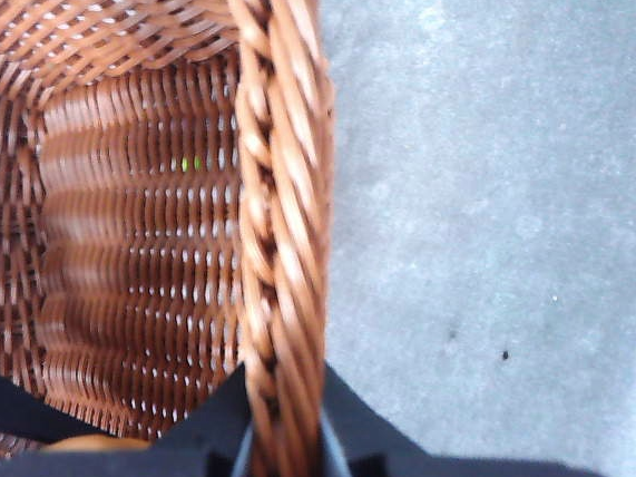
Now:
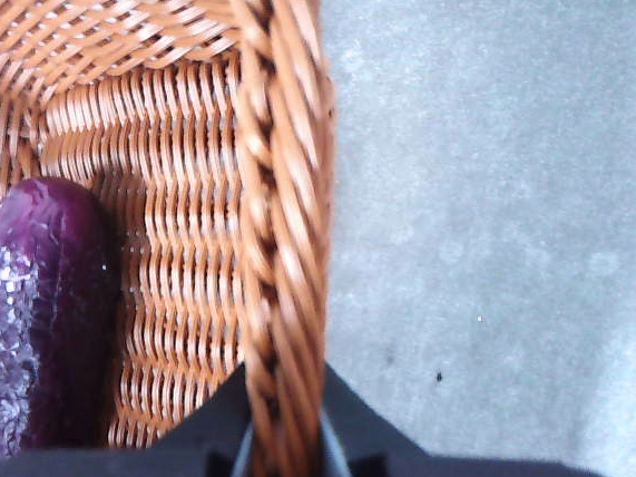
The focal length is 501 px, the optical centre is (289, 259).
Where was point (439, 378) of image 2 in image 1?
[505, 356]
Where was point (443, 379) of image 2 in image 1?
[510, 358]
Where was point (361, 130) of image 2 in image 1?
[436, 93]
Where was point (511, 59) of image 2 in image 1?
[609, 27]
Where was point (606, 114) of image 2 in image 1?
out of view
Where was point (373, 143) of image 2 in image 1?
[449, 108]
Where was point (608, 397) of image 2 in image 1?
out of view
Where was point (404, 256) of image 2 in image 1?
[476, 229]
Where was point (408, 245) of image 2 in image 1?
[480, 217]
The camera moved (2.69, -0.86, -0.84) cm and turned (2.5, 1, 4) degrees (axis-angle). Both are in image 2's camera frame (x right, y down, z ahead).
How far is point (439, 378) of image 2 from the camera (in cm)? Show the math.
In image 1: (505, 356)
Lens distortion: small
Corrected for the turn = (505, 356) rotated by (-2.5, -1, -4) degrees = (504, 363)
Shift in x = 504 - 439 = 65 px
Pixels from centre = 504 - 289 = 215 px
Depth = (focal length · move right - pixels from centre · move ahead) / shift = (501 · 2.69 - 215 · (-0.84)) / 65 = (1347.69 - (-180.6)) / 65 = 1528.29 / 65 = 23.5 cm
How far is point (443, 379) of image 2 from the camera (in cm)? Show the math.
In image 1: (510, 358)
Lens distortion: small
Corrected for the turn = (510, 358) rotated by (-2.5, -1, -4) degrees = (509, 365)
Shift in x = 509 - 443 = 66 px
Pixels from centre = 509 - 289 = 220 px
Depth = (focal length · move right - pixels from centre · move ahead) / shift = (501 · 2.69 - 220 · (-0.84)) / 66 = (1347.69 - (-184.8)) / 66 = 1532.49 / 66 = 23.2 cm
